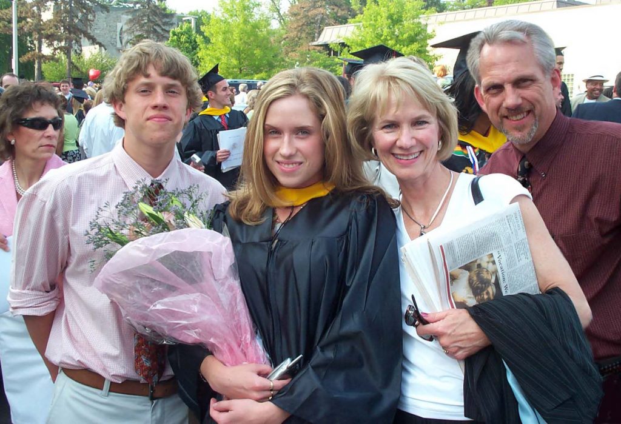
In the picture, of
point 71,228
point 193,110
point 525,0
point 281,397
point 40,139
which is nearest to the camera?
point 281,397

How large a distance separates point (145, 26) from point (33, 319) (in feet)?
210

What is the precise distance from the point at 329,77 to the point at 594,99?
420 inches

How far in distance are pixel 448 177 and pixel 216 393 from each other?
46.7 inches

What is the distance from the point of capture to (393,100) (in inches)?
81.8

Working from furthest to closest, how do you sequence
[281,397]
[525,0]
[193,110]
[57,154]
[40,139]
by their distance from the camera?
[525,0], [57,154], [40,139], [193,110], [281,397]

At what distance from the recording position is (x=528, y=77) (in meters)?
2.46

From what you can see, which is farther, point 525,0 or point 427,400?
point 525,0

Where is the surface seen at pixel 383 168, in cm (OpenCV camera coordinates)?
(33, -19, 258)

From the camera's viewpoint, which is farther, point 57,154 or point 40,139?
point 57,154

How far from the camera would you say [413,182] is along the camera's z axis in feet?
7.02

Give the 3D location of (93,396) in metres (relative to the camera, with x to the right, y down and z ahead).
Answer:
(-0.86, 0.73, 2.28)

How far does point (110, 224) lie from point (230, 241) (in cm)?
46

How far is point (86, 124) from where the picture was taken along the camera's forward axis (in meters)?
7.55

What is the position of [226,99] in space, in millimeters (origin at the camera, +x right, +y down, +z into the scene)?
(-1180, -1576, 8133)

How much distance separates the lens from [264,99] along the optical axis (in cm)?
220

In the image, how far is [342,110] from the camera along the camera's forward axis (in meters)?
2.24

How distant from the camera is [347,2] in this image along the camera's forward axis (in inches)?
2559

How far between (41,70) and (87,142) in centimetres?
4652

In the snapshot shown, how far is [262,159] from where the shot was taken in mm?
2225

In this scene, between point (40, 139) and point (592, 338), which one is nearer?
point (592, 338)

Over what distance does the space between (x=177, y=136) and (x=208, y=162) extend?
4.71m

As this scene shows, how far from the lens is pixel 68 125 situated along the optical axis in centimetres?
769
